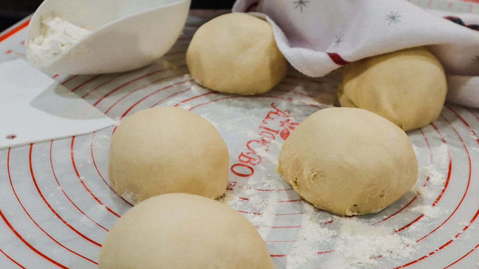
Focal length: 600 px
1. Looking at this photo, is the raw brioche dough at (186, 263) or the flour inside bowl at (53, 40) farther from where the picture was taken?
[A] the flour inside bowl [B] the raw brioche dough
[A] the flour inside bowl
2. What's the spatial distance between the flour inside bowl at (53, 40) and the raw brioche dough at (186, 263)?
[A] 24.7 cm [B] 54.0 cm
[A] 24.7 cm
